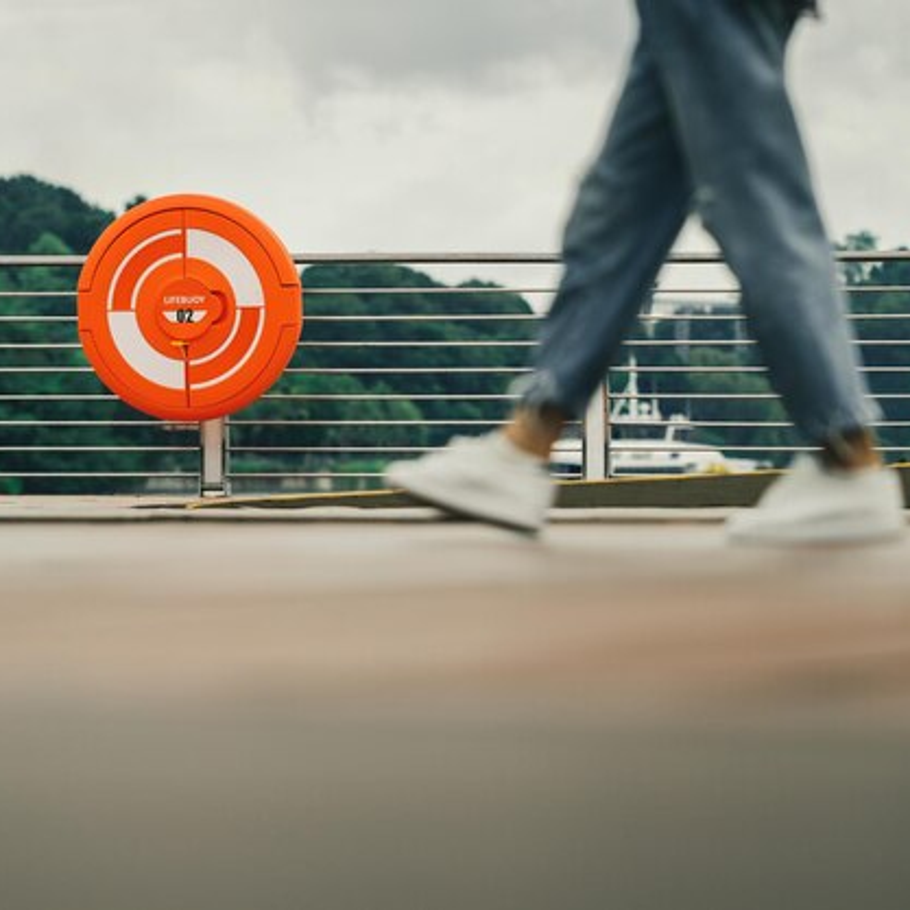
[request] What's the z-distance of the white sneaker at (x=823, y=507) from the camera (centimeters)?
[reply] 460.4 centimeters
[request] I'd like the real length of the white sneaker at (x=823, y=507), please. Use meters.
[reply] 0.295 meters
